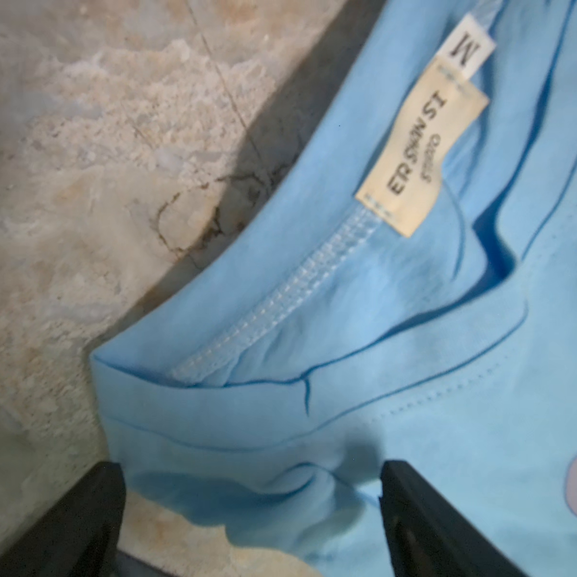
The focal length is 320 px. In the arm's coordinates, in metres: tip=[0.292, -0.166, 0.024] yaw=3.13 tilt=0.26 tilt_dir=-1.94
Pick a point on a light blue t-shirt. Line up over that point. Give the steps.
Light blue t-shirt: at (498, 349)
Going straight down, the gripper lands at: (251, 460)
Error right in the image: about 0.071 m
Error up in the image: about 0.035 m
Image right, in the arm's axes = (cos(yaw), sin(yaw)) = (cos(3.13), sin(3.13)) = (-1.000, 0.012)
Image up, in the arm's axes = (-sin(yaw), cos(yaw)) = (-0.012, -1.000)
Move = error right * image right + error up * image up = 0.071 * (-1.000, 0.012) + 0.035 * (-0.012, -1.000) = (-0.071, -0.034) m
New position = tip + move = (0.292, -0.166) + (-0.071, -0.034) = (0.221, -0.200) m
Distance to move = sqrt((-0.071)^2 + (-0.034)^2) = 0.079 m
Lined up to begin with (within 0.02 m)? 0.079 >= 0.02, so no
